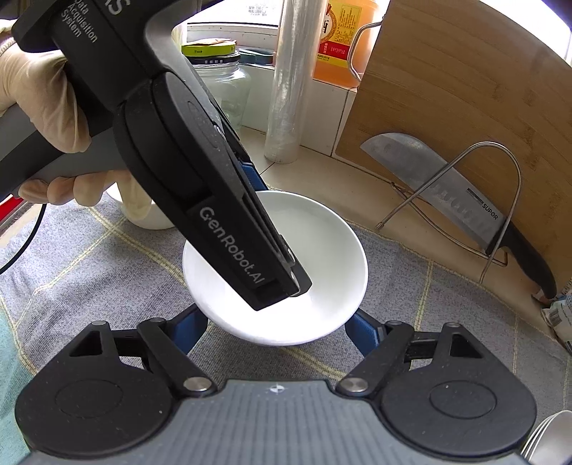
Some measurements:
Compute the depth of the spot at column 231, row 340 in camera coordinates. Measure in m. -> 0.184 m
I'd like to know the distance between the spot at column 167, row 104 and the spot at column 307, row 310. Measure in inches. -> 5.2 in
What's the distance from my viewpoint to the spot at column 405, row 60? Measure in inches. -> 7.7 in
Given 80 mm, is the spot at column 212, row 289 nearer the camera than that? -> nope
